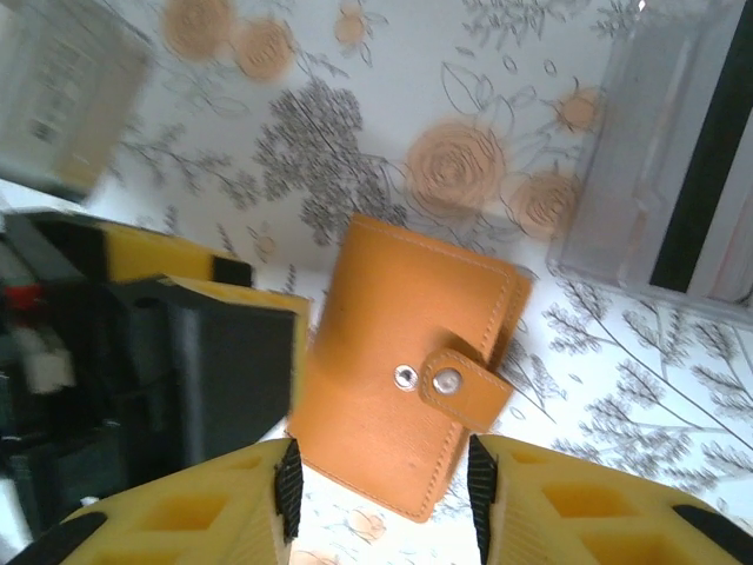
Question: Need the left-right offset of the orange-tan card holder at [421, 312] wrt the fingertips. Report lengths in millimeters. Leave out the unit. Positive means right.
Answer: 15

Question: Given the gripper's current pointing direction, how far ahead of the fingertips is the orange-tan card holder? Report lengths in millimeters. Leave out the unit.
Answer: 78

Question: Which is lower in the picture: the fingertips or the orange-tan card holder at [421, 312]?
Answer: the fingertips

